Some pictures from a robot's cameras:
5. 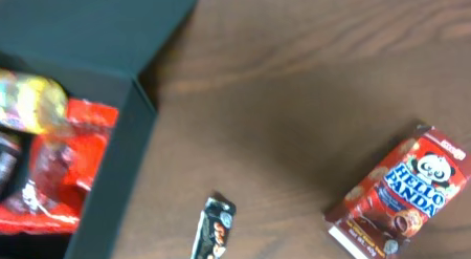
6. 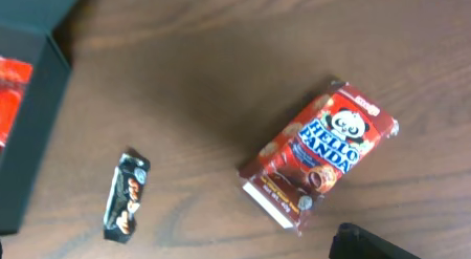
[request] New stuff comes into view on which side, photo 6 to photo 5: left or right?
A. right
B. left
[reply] B
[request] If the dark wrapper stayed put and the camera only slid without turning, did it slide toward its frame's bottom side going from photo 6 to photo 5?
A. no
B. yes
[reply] A
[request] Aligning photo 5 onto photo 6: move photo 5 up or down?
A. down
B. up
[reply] B
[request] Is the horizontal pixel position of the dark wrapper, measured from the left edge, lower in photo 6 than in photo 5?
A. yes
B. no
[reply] A
